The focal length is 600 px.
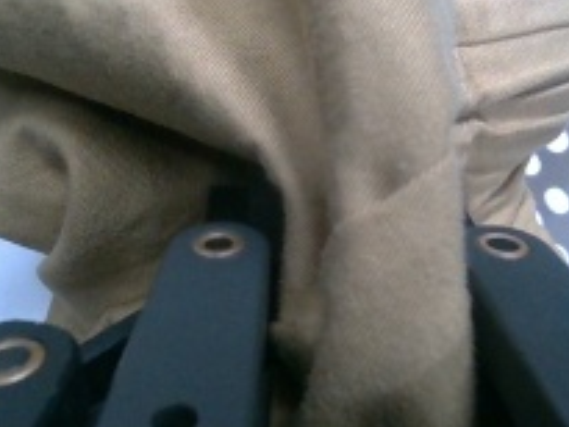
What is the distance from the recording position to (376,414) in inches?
2.68

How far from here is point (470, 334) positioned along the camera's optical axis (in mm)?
70

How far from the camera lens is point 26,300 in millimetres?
209

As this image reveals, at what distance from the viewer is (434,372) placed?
0.218ft

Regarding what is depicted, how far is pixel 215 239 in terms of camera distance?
0.274ft

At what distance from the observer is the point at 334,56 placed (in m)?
0.075

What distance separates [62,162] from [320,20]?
0.157 feet

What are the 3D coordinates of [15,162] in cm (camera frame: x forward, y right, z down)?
(9.7, -4.4, -0.8)

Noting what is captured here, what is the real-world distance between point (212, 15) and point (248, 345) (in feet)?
0.153

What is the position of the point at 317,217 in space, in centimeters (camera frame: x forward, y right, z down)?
(8.4, 0.5, 0.1)

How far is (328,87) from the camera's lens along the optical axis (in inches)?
2.97

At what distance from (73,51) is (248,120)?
26 millimetres

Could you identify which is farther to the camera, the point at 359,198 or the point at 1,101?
the point at 1,101

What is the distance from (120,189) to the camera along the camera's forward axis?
95mm

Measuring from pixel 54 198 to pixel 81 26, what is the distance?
3.1 centimetres

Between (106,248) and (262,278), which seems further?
(106,248)

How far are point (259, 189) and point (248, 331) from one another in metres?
0.031

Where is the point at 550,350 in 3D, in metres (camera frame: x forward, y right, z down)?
(0.061, 0.027, 0.014)

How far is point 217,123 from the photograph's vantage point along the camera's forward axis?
8.3 cm

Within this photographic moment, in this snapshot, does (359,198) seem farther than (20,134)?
No
